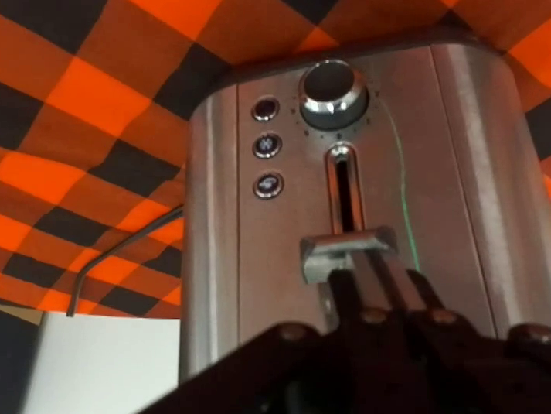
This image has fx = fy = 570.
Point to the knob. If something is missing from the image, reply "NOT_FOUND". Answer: (x=328, y=92)
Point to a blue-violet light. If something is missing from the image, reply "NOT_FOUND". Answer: NOT_FOUND
